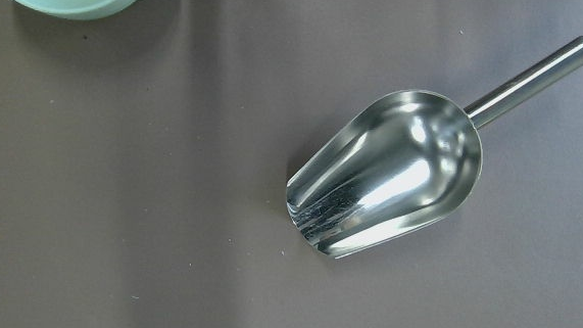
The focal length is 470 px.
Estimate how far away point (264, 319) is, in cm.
37.8
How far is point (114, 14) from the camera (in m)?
0.38
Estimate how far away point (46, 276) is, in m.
0.38
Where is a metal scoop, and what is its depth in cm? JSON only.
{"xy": [400, 168], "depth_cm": 35.0}
